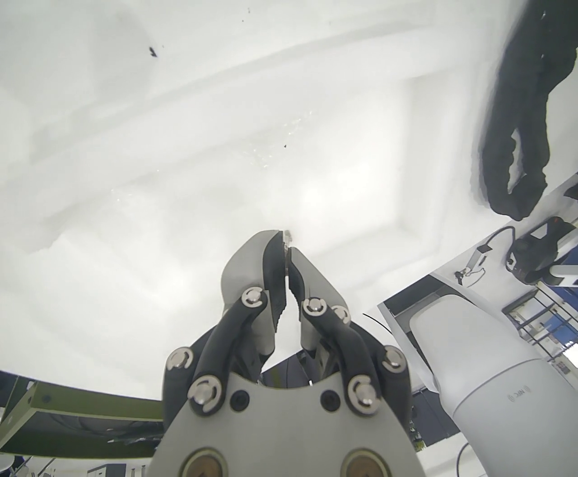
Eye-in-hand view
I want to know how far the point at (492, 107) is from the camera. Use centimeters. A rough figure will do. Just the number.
17
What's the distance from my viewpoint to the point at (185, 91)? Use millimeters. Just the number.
110
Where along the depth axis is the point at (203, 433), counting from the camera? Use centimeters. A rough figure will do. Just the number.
5
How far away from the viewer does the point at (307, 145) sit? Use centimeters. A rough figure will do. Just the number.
14
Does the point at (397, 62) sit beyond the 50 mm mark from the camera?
yes
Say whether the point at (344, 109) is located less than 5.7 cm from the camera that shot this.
no
